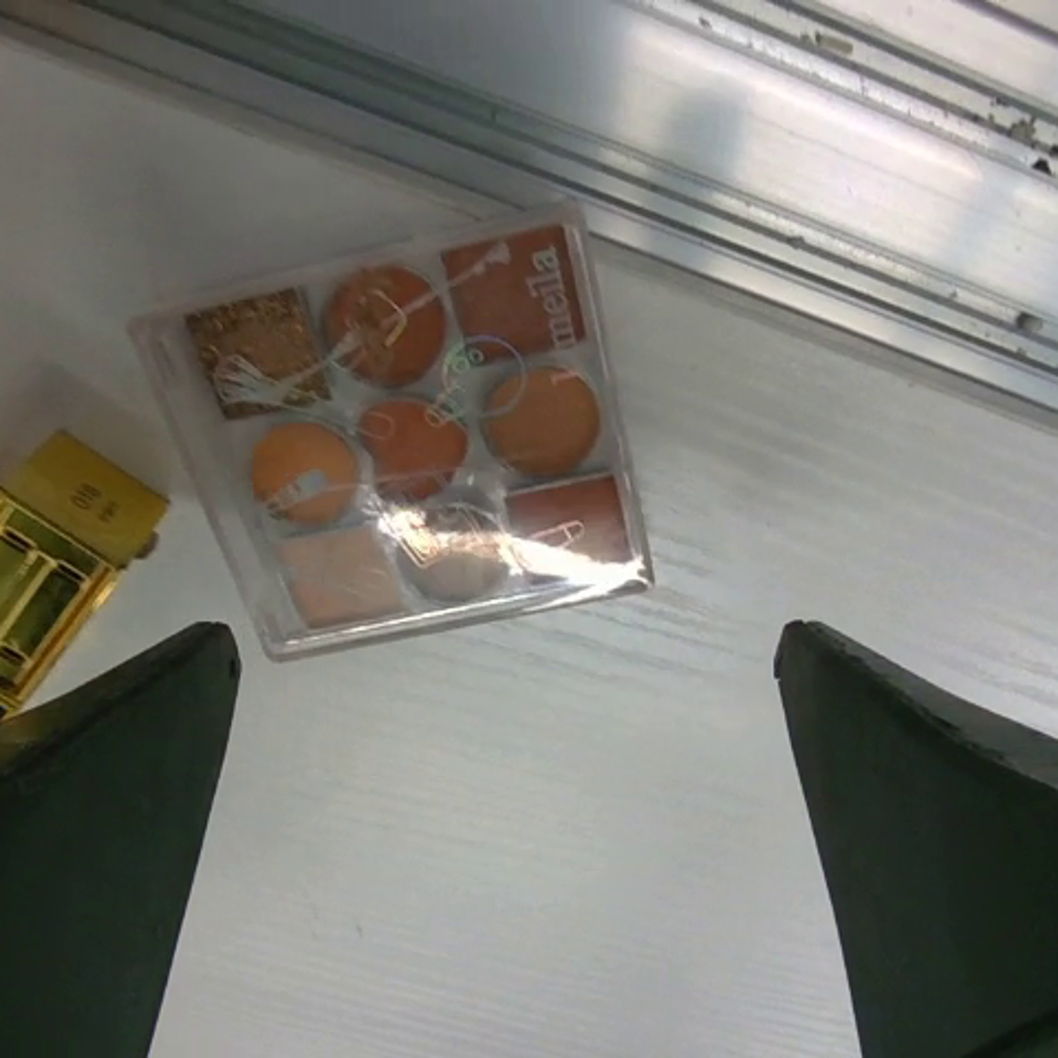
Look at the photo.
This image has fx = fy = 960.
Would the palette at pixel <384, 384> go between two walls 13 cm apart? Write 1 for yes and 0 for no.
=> 1
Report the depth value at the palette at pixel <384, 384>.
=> About 15.6 cm
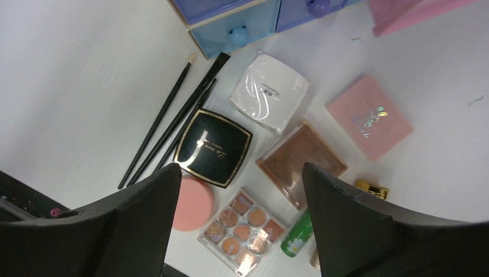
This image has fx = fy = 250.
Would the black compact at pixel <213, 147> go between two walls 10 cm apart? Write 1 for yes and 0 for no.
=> 1
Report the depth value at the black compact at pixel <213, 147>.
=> About 24.7 cm
